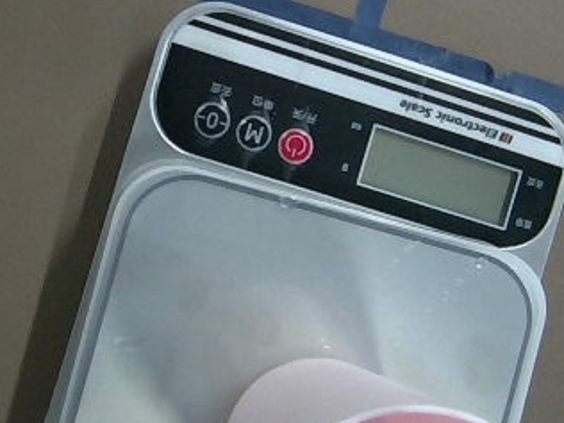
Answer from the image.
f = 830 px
Input: How far back from the lens is point [472, 58]? I need it in centimeters.
Output: About 30.3 cm
Input: Please report the distance between the lens and point [504, 191]. I need it in centimeters.
Output: About 29.0 cm
Input: Point [259, 243] and point [472, 58]: distance? I need it in centimeters.
Output: About 10.7 cm
Input: Guess how far point [493, 168] is from the lens. I need it in centimeters.
Output: About 28.8 cm
Input: Give me the range from the camera to point [277, 207]. I need it in centimeters.
Output: About 26.2 cm
Input: Point [504, 191] to point [277, 207], how far? I need it in centimeters.
Output: About 8.1 cm
